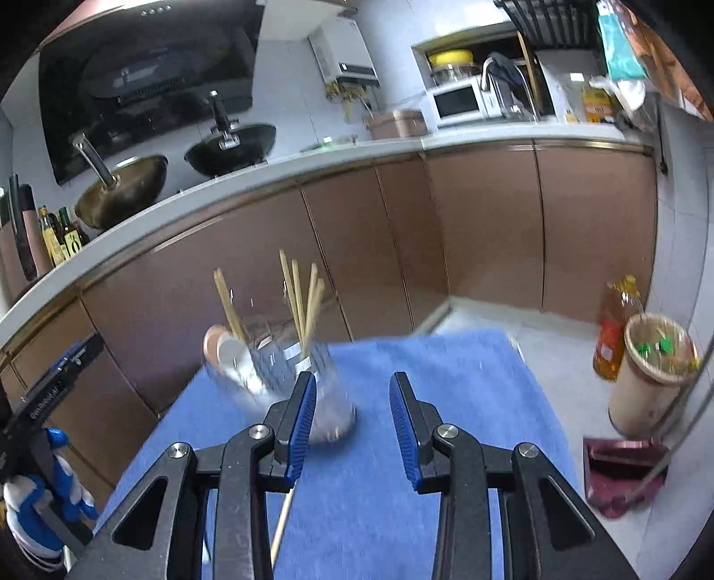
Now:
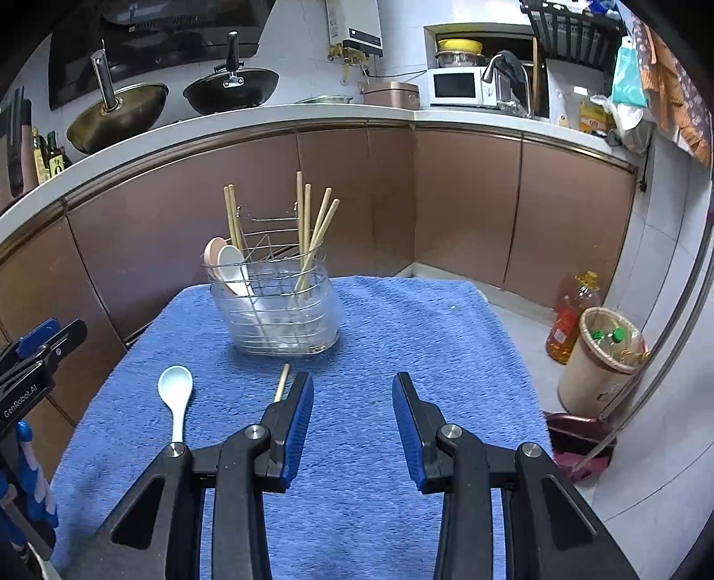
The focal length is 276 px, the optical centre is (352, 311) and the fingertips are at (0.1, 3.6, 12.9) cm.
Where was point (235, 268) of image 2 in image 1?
[235, 362]
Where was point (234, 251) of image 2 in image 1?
[235, 343]
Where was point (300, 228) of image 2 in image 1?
[294, 311]
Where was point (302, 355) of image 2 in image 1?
[316, 442]
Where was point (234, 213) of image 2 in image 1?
[227, 300]
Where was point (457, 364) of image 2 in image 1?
[484, 425]
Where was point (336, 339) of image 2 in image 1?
[351, 423]
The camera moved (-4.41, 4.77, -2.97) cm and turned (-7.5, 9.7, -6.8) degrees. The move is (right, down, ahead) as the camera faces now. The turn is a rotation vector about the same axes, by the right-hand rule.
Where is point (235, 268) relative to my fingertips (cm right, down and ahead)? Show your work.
In image 1: (235, 362)
Lens distortion: small
Without the rotation = (235, 362) rotated by (7.5, -9.7, 6.8) degrees = (173, 310)
Shift in x = 173 - 235 = -62 px
Pixels from centre = 173 - 352 = -179 px
Depth = (focal length * move right - pixels from centre * move ahead) / shift = (276 * (-4.41) - (-179) * (-2.97)) / (-62) = (-1217.16 - 531.63) / (-62) = -1748.79 / (-62) = 28.2 cm
Right of the camera ~ -12.9 cm
Down from the camera ~ -4.7 cm
Offset = (right, down, depth) - fingertips = (-12.9, -4.7, 28.2) - (0.1, 3.6, 12.9) = (-13.0, -8.3, 15.3) cm
Between the fingers? no
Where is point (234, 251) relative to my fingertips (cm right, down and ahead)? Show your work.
In image 1: (235, 343)
Lens distortion: small
Without the rotation = (235, 343) rotated by (7.5, -9.7, 6.8) degrees = (174, 290)
Shift in x = 174 - 234 = -60 px
Pixels from centre = 174 - 352 = -178 px
Depth = (focal length * move right - pixels from centre * move ahead) / shift = (276 * (-4.41) - (-178) * (-2.97)) / (-60) = (-1217.16 - 528.66) / (-60) = -1745.82 / (-60) = 29.1 cm
Right of the camera ~ -13.6 cm
Down from the camera ~ -6.8 cm
Offset = (right, down, depth) - fingertips = (-13.6, -6.8, 29.1) - (0.1, 3.6, 12.9) = (-13.7, -10.4, 16.2) cm
Between the fingers? no
